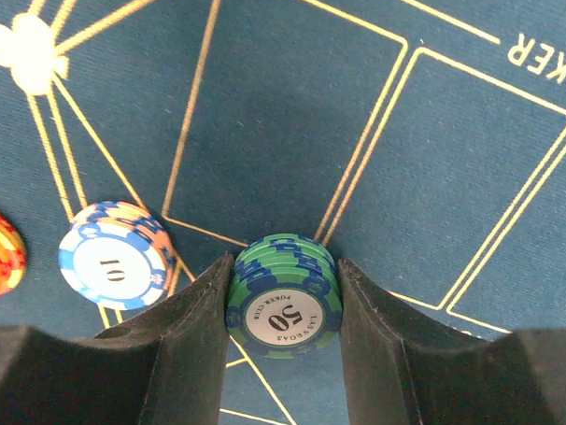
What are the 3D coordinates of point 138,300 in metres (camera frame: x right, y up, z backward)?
(-0.057, -0.035, -0.145)

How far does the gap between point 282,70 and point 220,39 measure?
21 mm

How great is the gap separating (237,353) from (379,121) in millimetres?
123

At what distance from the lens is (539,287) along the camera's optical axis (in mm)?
150

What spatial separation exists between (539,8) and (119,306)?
17.7 cm

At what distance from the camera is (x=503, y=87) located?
0.117 metres

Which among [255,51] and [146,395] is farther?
[255,51]

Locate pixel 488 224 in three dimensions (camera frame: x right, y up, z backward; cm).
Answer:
(7.9, -0.5, -13.9)

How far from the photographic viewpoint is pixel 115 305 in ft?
0.483

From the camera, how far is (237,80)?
120 millimetres

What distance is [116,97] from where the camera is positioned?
12.4 centimetres

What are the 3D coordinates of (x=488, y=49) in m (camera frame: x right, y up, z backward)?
(0.064, 0.051, -0.112)

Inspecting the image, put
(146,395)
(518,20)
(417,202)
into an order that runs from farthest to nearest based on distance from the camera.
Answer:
(417,202)
(518,20)
(146,395)

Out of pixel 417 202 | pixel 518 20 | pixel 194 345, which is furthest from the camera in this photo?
pixel 417 202

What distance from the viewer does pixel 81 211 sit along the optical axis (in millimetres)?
140

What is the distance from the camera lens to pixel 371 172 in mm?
132

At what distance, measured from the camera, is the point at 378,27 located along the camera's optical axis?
0.365 feet

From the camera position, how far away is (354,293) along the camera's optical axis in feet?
0.351

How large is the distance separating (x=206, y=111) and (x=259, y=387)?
0.451ft

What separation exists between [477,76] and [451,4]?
0.077 feet

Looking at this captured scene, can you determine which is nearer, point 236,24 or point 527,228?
point 236,24
